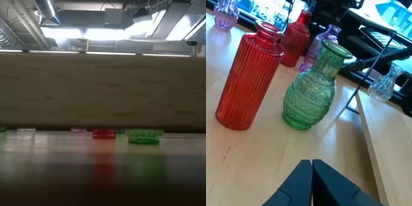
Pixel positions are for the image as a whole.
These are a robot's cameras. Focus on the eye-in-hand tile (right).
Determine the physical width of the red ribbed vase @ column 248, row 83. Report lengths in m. 0.049m
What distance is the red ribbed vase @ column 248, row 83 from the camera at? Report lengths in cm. 27.5cm
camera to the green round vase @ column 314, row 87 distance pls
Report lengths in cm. 34.0cm
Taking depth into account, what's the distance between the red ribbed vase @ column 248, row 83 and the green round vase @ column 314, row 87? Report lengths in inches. 4.2in
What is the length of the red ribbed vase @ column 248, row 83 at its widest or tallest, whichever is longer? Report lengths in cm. 13.9cm
